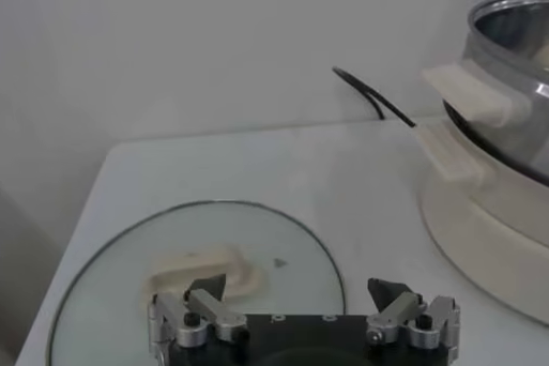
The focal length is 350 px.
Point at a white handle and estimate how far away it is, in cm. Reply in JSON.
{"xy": [487, 103], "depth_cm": 25.0}
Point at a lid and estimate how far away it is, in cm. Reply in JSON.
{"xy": [100, 361], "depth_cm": 30.7}
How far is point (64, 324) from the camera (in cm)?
33.3
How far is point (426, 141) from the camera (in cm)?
33.0
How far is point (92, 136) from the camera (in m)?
0.556
